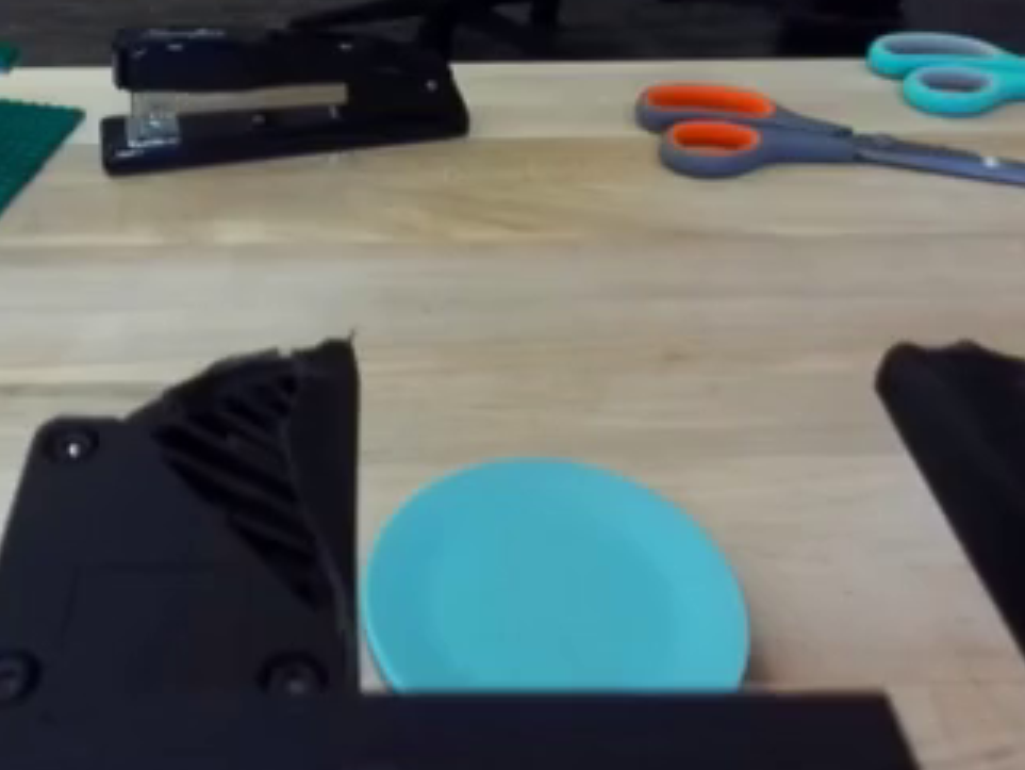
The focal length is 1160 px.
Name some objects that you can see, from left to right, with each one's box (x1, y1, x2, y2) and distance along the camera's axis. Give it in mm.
1. black stapler: [99, 26, 469, 176], 571 mm
2. turquoise plate: [364, 460, 750, 693], 363 mm

